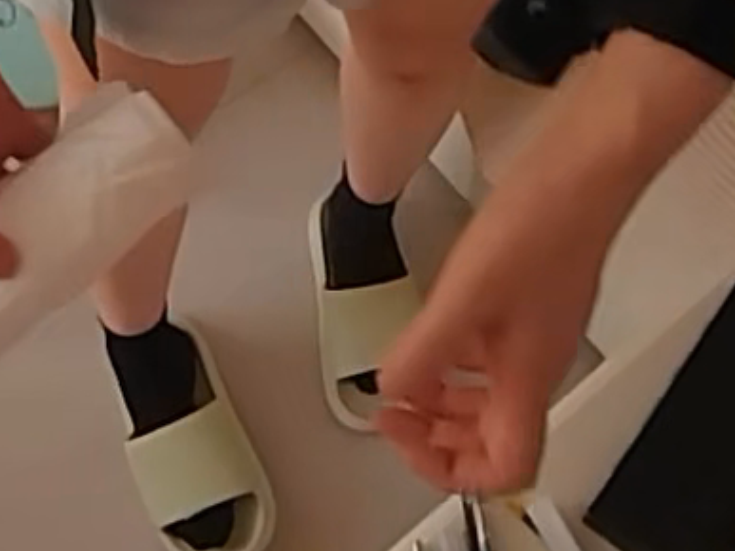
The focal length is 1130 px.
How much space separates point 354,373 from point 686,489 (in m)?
0.546

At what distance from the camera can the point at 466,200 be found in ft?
3.820

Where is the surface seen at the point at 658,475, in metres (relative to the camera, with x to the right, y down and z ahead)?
(0.146, 0.099, 0.575)

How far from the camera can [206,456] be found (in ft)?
3.354

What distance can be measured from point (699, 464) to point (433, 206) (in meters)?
0.620

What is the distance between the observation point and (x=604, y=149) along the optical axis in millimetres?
346

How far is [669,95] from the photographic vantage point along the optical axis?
1.129 ft

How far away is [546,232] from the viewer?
35.2 centimetres

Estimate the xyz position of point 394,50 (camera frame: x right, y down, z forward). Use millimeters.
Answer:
(17, -148, 730)

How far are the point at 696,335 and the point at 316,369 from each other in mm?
594

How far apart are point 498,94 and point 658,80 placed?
60.6cm

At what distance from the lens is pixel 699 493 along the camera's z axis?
1.859 ft

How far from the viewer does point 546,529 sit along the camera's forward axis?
570mm

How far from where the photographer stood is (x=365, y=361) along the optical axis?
108.7 centimetres

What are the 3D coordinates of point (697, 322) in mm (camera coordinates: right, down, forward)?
(181, 25, 622)

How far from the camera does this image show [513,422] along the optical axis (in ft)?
1.239
